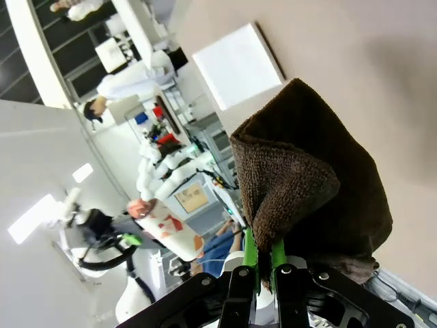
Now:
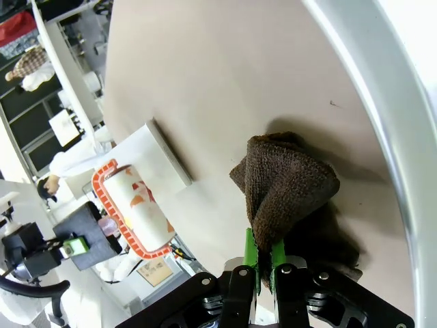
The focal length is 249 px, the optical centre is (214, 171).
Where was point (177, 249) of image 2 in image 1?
[218, 176]
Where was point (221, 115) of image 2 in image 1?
[338, 14]
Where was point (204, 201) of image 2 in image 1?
hidden
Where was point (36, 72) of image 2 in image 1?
[83, 2]
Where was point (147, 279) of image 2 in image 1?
[183, 204]
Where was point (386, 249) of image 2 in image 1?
out of view
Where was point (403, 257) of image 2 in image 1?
out of view
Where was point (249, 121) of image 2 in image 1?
[364, 19]
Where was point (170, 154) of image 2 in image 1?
[268, 52]
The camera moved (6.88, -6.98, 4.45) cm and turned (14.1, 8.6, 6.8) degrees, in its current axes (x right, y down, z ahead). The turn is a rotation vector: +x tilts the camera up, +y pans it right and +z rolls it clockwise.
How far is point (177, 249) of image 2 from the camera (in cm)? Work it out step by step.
In image 1: (218, 176)
Lens distortion: small
With the camera's turn undone = (218, 176) rotated by (-14.1, -8.6, -6.8) degrees = (184, 241)
Disparity in y = 241 - 249 = -8 px, too small to triangulate
Depth by eye ≈ 214.6 cm
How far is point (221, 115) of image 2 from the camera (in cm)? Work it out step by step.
In image 1: (338, 14)
Lens distortion: too large to triangulate
Depth by eye ≈ 19.5 cm
